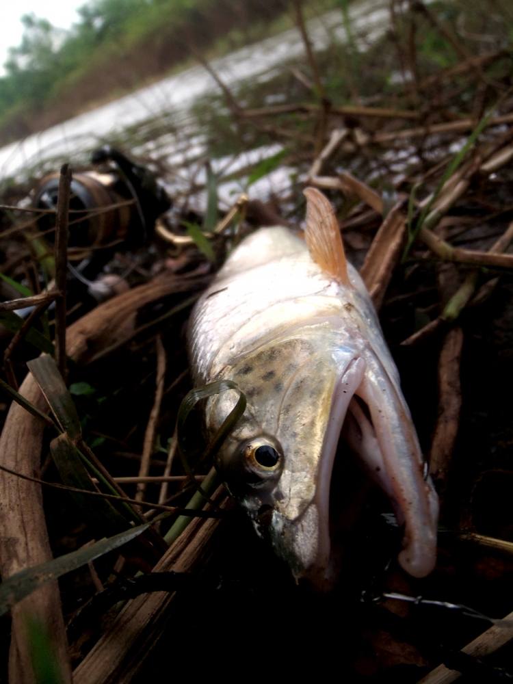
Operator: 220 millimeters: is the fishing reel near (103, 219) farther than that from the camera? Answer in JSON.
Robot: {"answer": true}
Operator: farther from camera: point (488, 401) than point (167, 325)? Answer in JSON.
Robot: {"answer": false}
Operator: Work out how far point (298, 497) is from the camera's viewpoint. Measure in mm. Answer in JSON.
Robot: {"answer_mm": 238}
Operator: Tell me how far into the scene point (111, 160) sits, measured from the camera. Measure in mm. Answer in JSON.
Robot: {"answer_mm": 519}
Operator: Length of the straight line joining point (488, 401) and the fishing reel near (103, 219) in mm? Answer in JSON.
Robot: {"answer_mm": 295}
